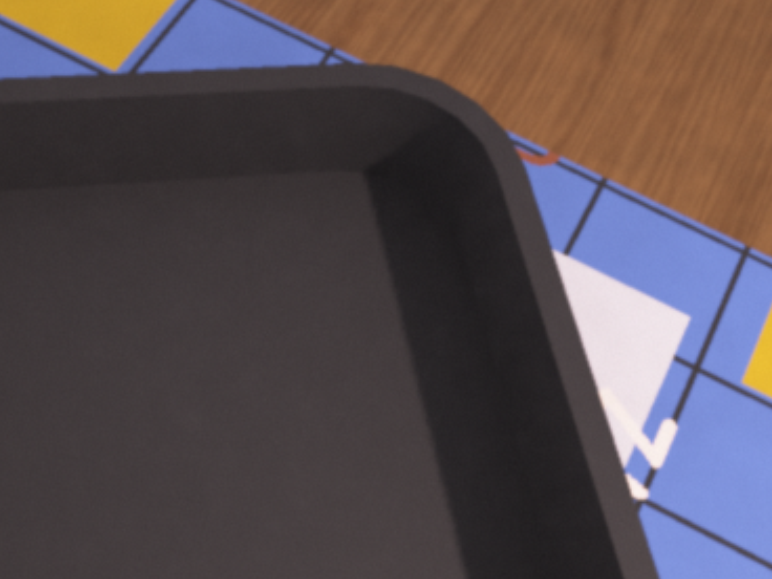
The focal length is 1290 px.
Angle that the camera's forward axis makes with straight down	36 degrees
